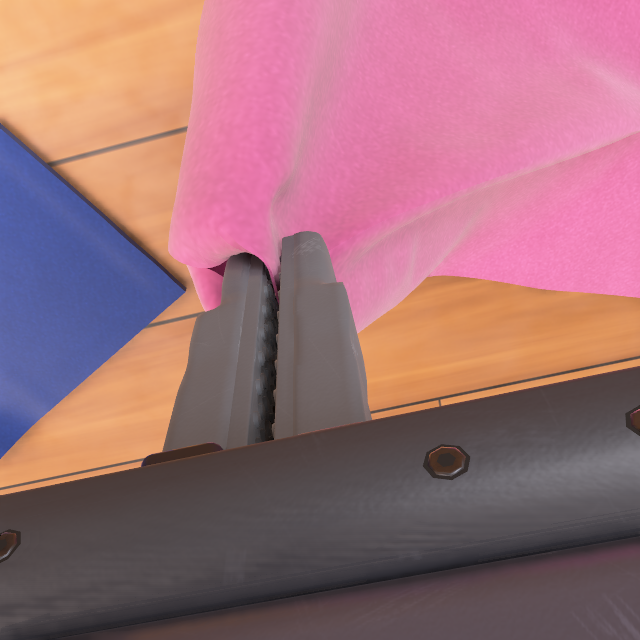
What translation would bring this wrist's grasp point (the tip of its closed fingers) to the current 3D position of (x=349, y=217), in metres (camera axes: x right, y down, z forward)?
(0.018, -0.017, 0.019)

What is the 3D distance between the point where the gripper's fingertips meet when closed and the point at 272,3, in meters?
0.074

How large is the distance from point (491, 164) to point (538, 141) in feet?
0.097

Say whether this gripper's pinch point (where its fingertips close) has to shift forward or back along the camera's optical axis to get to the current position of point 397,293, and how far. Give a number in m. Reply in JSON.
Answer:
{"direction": "forward", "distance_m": 0.066}

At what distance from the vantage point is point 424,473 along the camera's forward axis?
0.061 metres

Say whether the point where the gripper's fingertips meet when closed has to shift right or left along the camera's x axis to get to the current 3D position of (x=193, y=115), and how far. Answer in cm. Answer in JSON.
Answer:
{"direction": "left", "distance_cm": 2.4}

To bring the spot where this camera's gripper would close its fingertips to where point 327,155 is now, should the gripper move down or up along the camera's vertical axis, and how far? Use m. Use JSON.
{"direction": "up", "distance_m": 0.039}

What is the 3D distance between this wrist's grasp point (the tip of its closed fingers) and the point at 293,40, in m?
0.062

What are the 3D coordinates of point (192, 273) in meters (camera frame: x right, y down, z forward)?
(-0.034, -0.013, 0.159)

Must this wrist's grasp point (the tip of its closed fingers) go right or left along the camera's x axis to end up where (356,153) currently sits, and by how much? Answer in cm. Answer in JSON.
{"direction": "right", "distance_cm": 2.1}

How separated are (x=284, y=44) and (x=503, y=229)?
0.219 metres

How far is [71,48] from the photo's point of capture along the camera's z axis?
285 mm

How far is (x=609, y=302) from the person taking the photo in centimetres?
37.7

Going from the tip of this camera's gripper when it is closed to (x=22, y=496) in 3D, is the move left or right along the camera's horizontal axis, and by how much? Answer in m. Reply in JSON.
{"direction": "left", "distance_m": 0.027}

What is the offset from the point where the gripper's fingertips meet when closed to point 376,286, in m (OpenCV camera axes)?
(0.028, 0.002, 0.041)

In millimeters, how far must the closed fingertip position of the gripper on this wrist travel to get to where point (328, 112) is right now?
65

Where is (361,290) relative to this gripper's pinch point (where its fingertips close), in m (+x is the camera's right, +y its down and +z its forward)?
(0.022, 0.003, 0.030)

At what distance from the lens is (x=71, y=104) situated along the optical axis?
0.299 metres

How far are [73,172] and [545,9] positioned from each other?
0.813 feet

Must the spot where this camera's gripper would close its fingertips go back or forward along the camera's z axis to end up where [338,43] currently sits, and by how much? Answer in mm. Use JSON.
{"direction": "forward", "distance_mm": 39}
